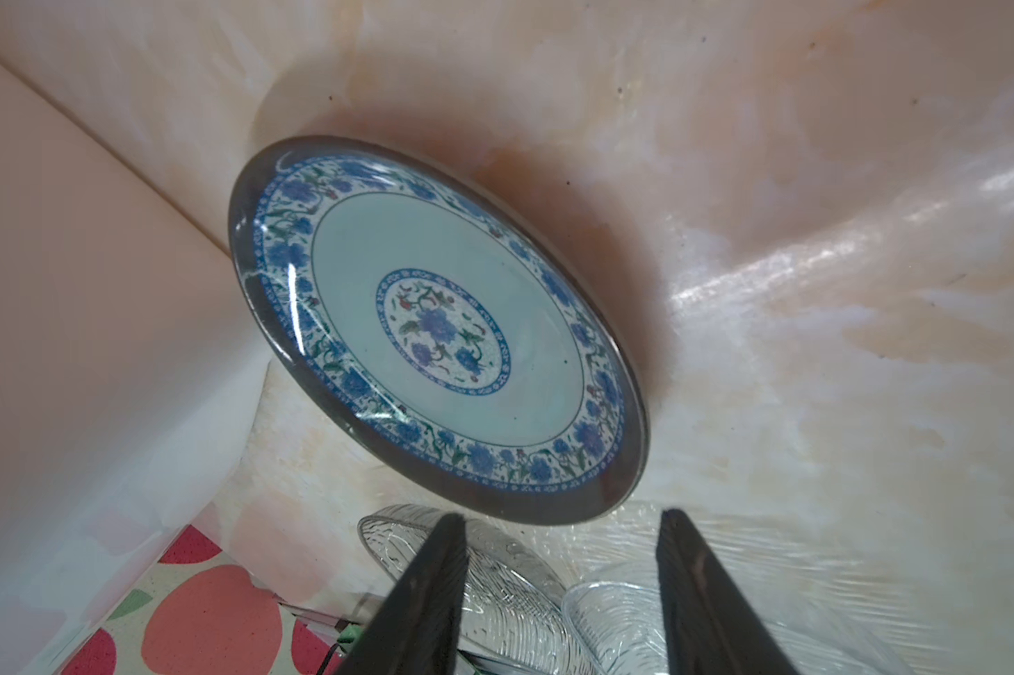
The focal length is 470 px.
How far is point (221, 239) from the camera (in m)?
0.190
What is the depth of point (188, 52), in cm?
14.0
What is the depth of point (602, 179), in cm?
11.0
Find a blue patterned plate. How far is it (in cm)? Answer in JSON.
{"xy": [425, 320], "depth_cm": 15.9}
